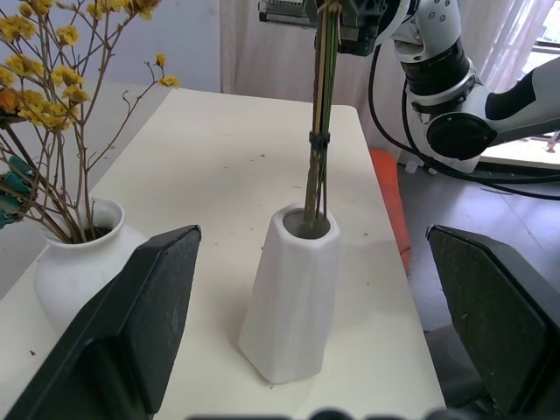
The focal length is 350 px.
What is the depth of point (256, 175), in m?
0.498
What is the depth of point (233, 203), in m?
0.440
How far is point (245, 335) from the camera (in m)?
0.259
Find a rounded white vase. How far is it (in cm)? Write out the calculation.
Pixel: (289, 318)
Opposite edges: (253, 286), (333, 304)
Size in pixels = √((333 − 253)² + (304 − 286)²) = 82 px
Real size ≈ 5.5 cm
Distance = focal length × real size ÷ size in pixels = 350 × 5.5 ÷ 82 = 23.5 cm
